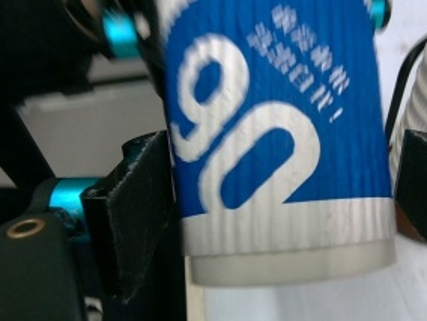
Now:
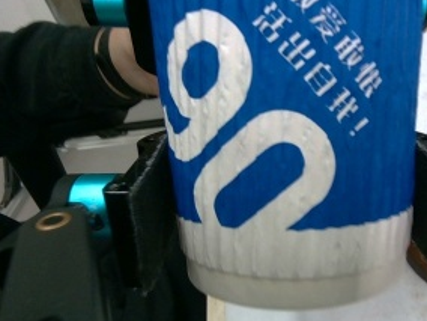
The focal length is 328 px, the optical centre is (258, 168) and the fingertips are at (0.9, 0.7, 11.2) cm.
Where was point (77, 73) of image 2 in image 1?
[42, 16]
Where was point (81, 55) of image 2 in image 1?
out of view
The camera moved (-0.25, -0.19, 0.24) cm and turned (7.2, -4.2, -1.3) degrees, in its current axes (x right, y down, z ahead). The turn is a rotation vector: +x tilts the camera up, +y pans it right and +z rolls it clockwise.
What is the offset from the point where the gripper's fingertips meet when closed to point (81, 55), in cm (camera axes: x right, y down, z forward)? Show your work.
Same point in image 1: out of view, so can't triangulate
Depth by eye ≈ 25.9 cm
Right of the camera = (x - centre x) · depth / focal length = (81 - 258) · 25.9 / 328 = -14.0 cm
Down from the camera = (y - centre y) · depth / focal length = (55 - 168) · 25.9 / 328 = -8.9 cm
From the fingertips = (right, down, depth) - fingertips = (-14.0, -8.9, 25.9) - (0.9, 0.7, 11.2) = (-14.9, -9.6, 14.7) cm
Between the fingers? no
